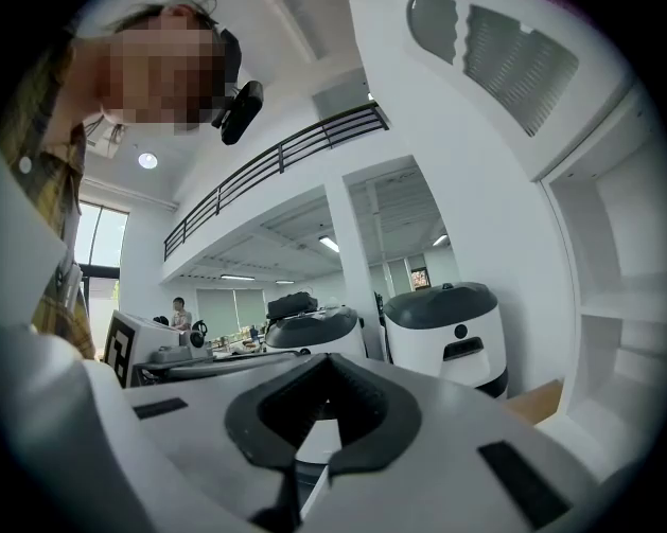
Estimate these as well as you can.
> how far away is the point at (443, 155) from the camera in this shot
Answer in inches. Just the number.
31.9
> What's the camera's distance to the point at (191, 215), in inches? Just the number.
114.5
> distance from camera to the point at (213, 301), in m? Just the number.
4.524
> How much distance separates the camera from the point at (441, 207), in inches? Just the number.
45.8
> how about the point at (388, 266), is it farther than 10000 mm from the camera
No.
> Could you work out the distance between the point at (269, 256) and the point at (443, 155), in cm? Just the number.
378.7
